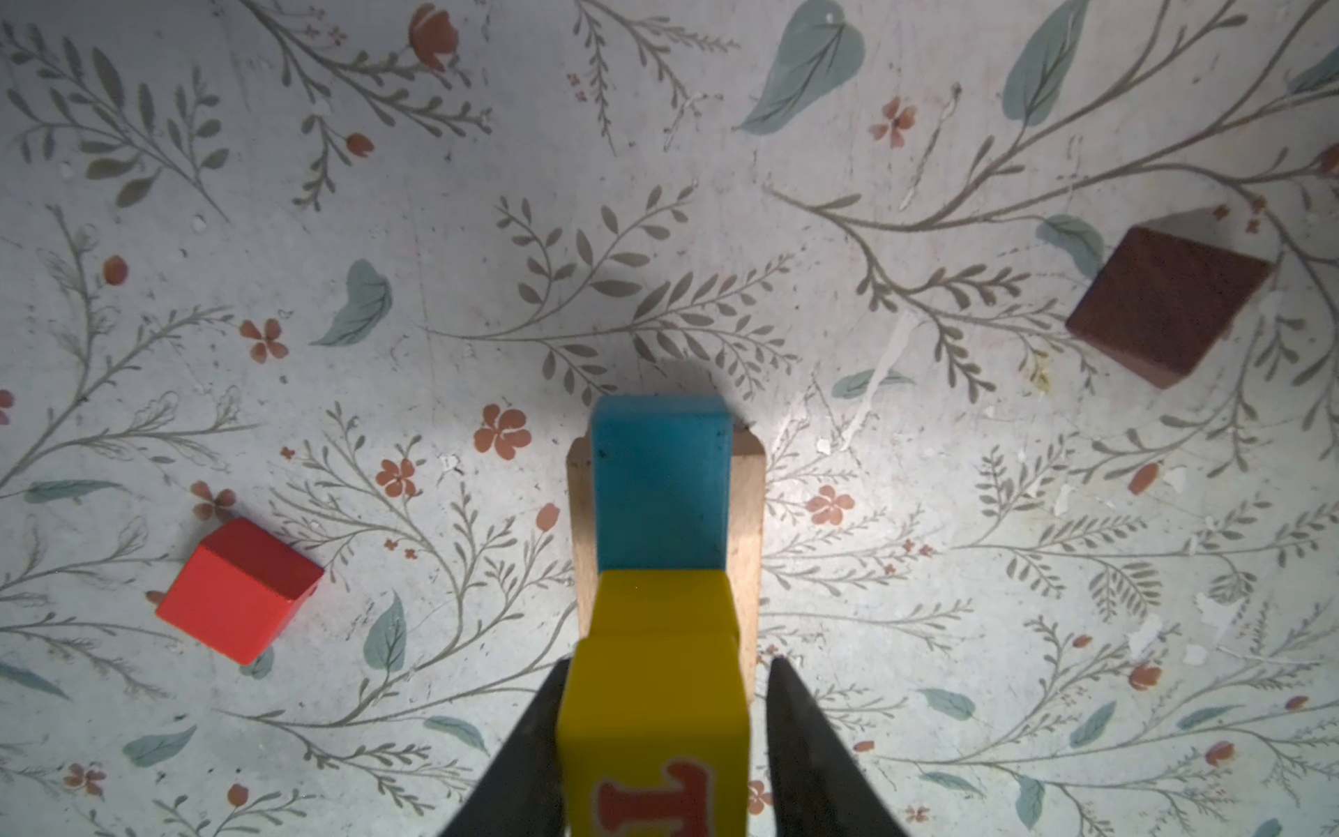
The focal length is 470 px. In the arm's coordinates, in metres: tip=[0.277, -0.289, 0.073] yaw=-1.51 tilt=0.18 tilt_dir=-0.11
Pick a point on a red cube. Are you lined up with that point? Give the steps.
Red cube: at (239, 590)
Spot straight below the gripper: (666, 691)
Gap right in the image ≈ -0.124 m
Gap up in the image ≈ -0.008 m, ignoring height (the point only appears above the landing spot because of the viewpoint)
Image right, in the arm's axes = (cos(yaw), sin(yaw)) = (cos(-1.51), sin(-1.51)) = (0.061, -0.998)
Image up, in the arm's axes = (-sin(yaw), cos(yaw)) = (0.998, 0.061)
Move = gap right × image right + gap up × image up = -0.124 × (0.061, -0.998) + (-0.008) × (0.998, 0.061) = (-0.016, 0.123) m
Goal = tip + move = (0.277, -0.289) + (-0.016, 0.123) = (0.261, -0.166) m
Length of the move = √((-0.016)² + 0.123²) = 0.124 m
Lined up (within 0.02 m)? 0.124 ≥ 0.02, so no
